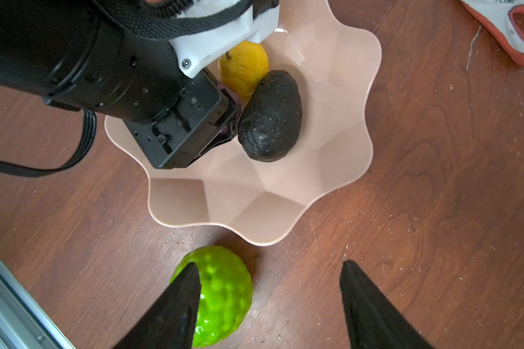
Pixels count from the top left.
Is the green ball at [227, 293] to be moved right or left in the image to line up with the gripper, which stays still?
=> right
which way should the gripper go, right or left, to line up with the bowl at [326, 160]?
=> right
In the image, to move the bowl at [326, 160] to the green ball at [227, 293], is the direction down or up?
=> down
